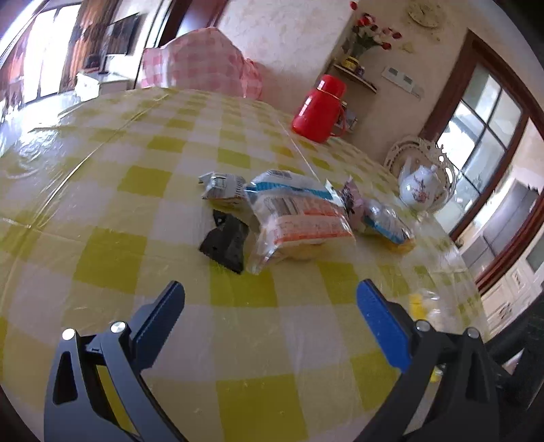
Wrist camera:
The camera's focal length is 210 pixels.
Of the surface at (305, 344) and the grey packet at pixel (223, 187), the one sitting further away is the grey packet at pixel (223, 187).
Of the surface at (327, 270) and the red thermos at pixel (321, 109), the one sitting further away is the red thermos at pixel (321, 109).
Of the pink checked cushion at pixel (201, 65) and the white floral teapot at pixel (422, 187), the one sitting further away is the pink checked cushion.
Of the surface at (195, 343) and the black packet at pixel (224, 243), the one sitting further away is the black packet at pixel (224, 243).
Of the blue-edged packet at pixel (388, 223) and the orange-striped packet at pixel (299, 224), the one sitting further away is the blue-edged packet.
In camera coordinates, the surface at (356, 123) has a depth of 50.6in.
